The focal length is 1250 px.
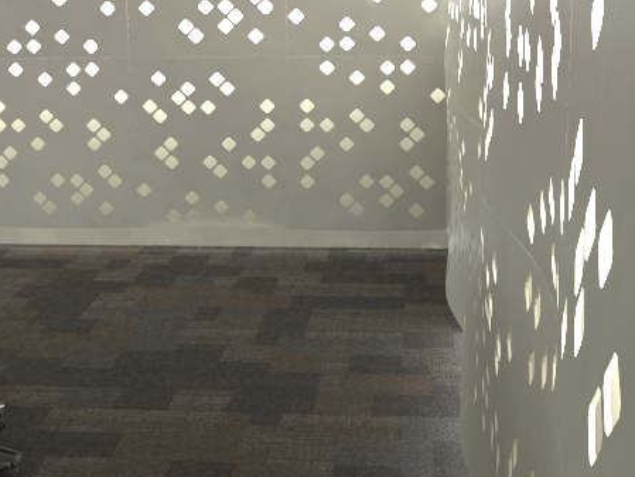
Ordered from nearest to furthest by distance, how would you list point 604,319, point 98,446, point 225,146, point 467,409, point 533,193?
1. point 604,319
2. point 533,193
3. point 467,409
4. point 98,446
5. point 225,146

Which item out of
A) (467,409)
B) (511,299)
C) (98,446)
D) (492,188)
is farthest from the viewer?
(98,446)

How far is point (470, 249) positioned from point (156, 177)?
86.1 inches

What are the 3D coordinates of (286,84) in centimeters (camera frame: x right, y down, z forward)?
(-12, -57, 468)

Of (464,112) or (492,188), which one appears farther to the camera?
(464,112)

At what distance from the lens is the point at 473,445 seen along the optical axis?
97.7 inches

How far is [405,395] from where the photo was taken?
329 cm

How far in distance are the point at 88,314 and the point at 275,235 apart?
1109 millimetres

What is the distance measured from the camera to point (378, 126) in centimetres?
469

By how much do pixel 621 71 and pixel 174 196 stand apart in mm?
4083

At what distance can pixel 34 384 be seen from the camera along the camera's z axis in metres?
3.38

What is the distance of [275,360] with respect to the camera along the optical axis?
11.7 ft

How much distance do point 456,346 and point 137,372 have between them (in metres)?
0.94

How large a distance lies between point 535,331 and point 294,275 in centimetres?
303

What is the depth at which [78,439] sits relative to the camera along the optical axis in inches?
118

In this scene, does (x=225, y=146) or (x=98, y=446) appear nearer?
(x=98, y=446)

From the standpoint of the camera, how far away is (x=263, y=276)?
14.8ft

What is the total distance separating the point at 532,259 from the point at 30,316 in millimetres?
2744

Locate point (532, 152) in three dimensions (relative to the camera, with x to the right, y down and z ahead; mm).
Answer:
(256, -103, 1512)

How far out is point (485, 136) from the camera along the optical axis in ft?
6.52

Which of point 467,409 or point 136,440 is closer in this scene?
point 467,409

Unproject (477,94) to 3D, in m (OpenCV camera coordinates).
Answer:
(0.35, -0.32, 2.76)

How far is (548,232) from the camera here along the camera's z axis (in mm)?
1395
